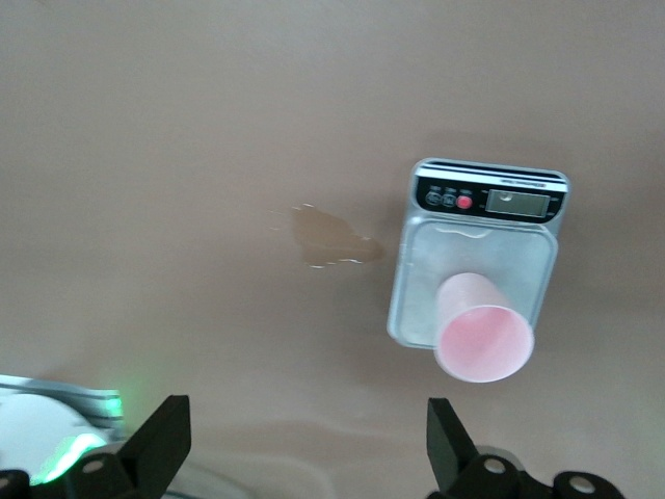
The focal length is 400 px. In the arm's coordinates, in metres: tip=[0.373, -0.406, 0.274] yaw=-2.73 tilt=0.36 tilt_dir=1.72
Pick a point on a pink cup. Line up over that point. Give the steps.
Pink cup: pixel (504, 343)
Going straight down, the gripper lands at: (350, 201)
Offset right in the image: about 0.137 m
Offset up in the image: about -0.089 m
Image right, in the arm's axes = (cos(yaw), sin(yaw)) = (cos(-2.73), sin(-2.73)) = (-0.916, -0.400)
Image up, in the arm's axes = (-sin(yaw), cos(yaw)) = (0.400, -0.916)
Move = offset right * image right + offset up * image up = 0.137 * (-0.916, -0.400) + (-0.089) * (0.400, -0.916) = (-0.161, 0.027) m
New position = tip + move = (0.373, -0.406) + (-0.161, 0.027) = (0.212, -0.379) m
Distance to move = sqrt((-0.161)^2 + 0.027^2) = 0.163 m
Lined up before moving (within 0.02 m)? 0.163 >= 0.02, so no
